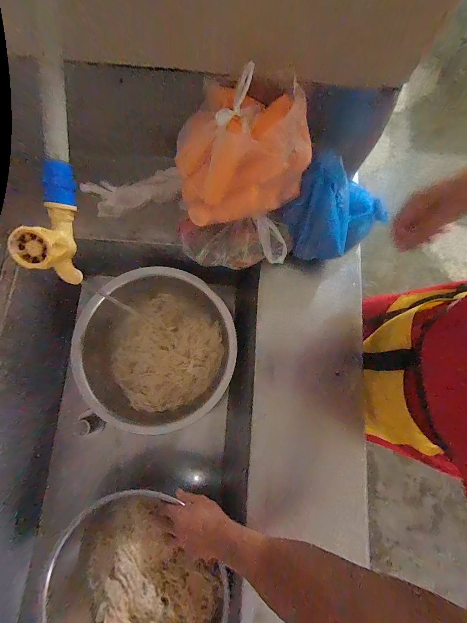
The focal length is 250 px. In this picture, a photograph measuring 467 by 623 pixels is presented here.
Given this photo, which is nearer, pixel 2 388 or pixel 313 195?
pixel 313 195

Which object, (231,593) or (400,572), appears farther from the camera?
(231,593)

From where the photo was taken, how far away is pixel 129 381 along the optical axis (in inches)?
22.63

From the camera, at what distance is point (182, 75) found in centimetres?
39.2

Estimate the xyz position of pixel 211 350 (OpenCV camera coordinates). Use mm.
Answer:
(-50, 90, 576)

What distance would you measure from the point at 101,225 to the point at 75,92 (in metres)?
0.210

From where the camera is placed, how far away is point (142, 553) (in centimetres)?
50.4

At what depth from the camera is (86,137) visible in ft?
1.556

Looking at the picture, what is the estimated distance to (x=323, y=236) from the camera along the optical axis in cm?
46.4

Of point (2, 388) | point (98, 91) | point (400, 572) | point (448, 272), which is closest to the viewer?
point (400, 572)

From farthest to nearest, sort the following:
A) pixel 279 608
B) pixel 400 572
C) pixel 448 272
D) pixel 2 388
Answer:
1. pixel 448 272
2. pixel 2 388
3. pixel 400 572
4. pixel 279 608

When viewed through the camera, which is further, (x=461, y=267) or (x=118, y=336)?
(x=461, y=267)

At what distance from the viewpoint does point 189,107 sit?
0.432 meters

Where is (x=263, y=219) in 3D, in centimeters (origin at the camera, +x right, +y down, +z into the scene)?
(5.1, -15.7, 43.1)

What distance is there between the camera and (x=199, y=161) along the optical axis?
36.6cm

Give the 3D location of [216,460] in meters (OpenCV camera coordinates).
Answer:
(-0.041, 0.358, 0.600)

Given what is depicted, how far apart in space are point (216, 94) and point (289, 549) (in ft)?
2.248

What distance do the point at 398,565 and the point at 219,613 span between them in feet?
1.052

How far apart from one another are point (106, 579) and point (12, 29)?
922 millimetres

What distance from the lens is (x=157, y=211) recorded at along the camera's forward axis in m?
0.525

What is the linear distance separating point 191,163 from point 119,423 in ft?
1.613

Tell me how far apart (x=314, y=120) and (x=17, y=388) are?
846 millimetres

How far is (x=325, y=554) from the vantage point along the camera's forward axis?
0.331 metres
